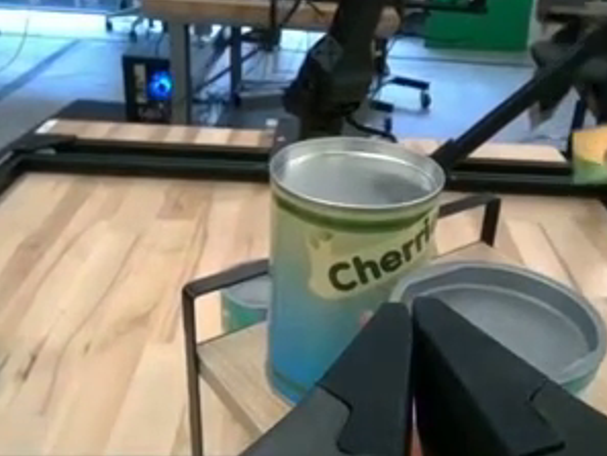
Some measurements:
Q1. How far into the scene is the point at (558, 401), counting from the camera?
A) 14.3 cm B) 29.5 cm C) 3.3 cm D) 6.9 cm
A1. D) 6.9 cm

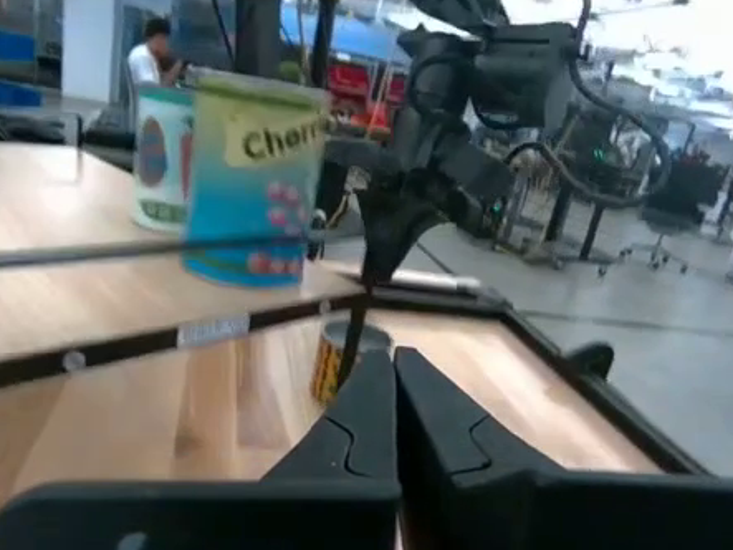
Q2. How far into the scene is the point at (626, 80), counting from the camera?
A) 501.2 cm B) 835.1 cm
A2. A) 501.2 cm

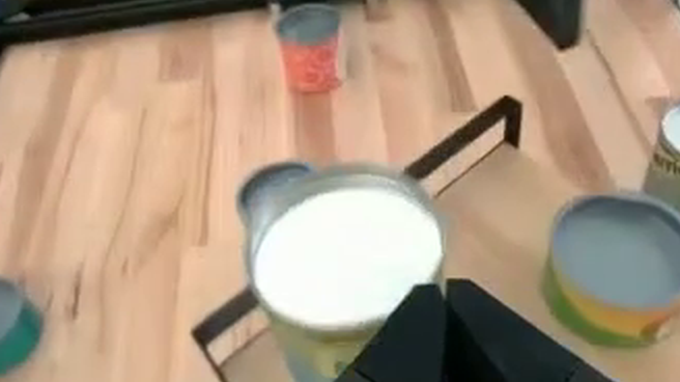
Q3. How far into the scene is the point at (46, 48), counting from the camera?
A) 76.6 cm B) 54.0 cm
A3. A) 76.6 cm

